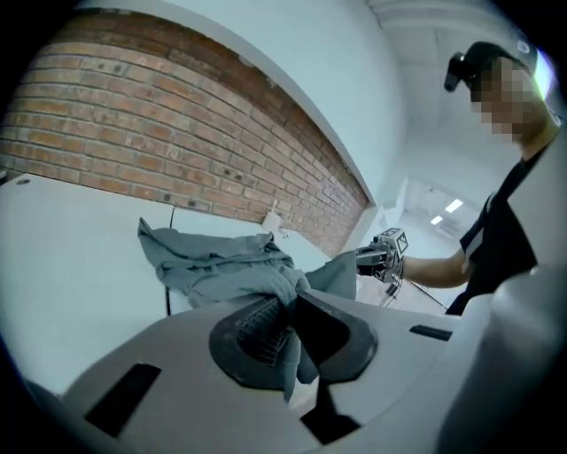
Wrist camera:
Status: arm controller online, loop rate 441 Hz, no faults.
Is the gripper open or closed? Closed, gripping cloth
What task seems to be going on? Handling or folding a cloth
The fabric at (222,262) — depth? 32.4 centimetres.
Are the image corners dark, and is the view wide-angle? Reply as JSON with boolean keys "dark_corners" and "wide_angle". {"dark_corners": true, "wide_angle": true}
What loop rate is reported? 441 Hz
